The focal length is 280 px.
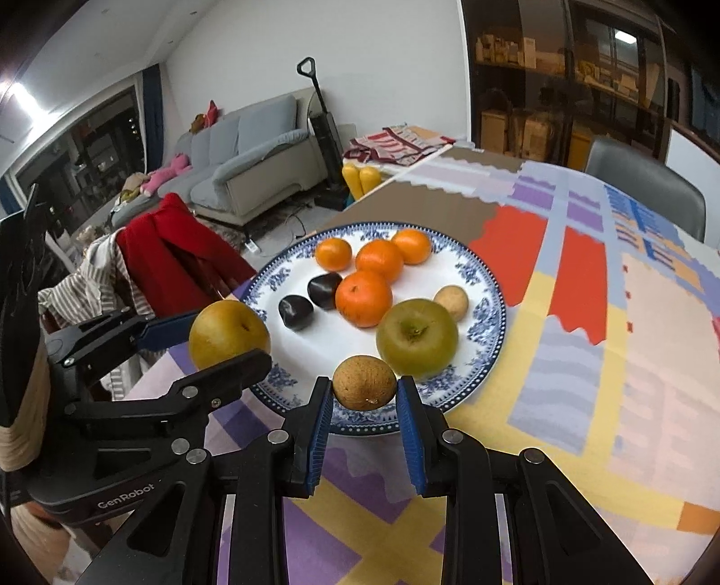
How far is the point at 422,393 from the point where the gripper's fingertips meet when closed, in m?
0.04

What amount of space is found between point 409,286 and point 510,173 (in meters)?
0.35

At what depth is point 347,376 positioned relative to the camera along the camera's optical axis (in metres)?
0.11

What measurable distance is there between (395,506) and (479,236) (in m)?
0.26

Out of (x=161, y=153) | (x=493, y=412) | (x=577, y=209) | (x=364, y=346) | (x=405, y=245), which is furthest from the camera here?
(x=161, y=153)

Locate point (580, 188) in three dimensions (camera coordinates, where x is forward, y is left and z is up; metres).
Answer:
(0.347, -0.384, 0.217)

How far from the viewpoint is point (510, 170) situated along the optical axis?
0.40 metres

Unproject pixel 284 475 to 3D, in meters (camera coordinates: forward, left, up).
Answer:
(0.066, 0.023, -0.047)

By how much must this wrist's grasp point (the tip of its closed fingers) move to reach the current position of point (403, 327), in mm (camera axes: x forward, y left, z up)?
(21, -20, 27)

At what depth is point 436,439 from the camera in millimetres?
79

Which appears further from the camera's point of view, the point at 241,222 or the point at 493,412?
the point at 241,222

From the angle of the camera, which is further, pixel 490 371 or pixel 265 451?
pixel 490 371

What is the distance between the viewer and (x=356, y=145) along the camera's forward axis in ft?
3.99

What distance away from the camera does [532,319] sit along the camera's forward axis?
192 mm

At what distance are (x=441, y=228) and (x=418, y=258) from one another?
0.08m

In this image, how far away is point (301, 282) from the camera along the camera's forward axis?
24.8 centimetres

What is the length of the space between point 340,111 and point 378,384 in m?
2.00

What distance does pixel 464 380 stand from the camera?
0.511 feet

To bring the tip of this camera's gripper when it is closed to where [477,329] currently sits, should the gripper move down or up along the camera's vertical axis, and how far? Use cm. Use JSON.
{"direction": "up", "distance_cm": 2.3}

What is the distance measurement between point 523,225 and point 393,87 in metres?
1.53

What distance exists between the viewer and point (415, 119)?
1.32 m

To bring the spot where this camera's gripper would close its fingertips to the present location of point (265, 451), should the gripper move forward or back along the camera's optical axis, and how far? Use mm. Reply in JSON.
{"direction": "back", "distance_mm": 59}

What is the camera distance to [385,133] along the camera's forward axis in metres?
1.27

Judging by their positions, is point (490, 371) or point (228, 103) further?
point (228, 103)

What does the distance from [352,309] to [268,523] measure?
15.1cm

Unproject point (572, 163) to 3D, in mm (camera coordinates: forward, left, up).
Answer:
(745, -814, 576)

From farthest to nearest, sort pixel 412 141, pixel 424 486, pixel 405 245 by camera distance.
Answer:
1. pixel 412 141
2. pixel 405 245
3. pixel 424 486
